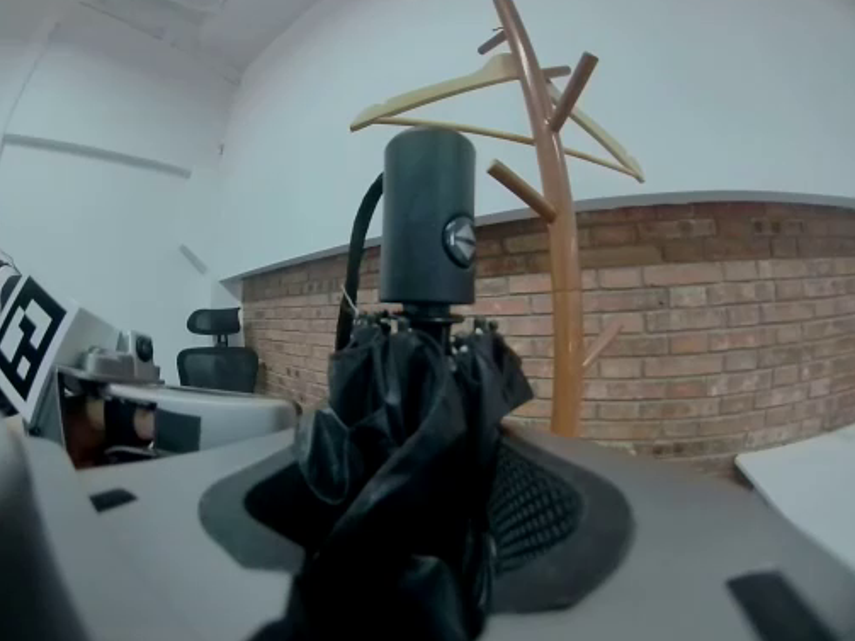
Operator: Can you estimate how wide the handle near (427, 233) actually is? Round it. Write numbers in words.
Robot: Four centimetres
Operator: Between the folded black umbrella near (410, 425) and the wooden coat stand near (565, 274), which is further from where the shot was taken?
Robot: The wooden coat stand
